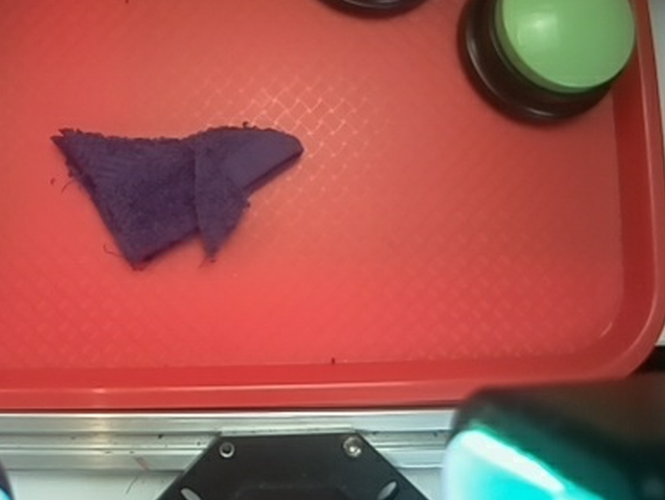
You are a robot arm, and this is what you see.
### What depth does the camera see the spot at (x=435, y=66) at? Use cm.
The spot at (x=435, y=66) sits about 31 centimeters away.

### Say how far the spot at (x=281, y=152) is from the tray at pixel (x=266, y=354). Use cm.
Somewhere around 10 centimeters.

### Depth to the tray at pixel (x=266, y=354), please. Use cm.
Depth: 28 centimeters.

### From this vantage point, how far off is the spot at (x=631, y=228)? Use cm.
32 centimeters.

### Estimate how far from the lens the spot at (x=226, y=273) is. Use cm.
Looks like 28 centimeters.

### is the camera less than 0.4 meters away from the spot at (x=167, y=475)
yep

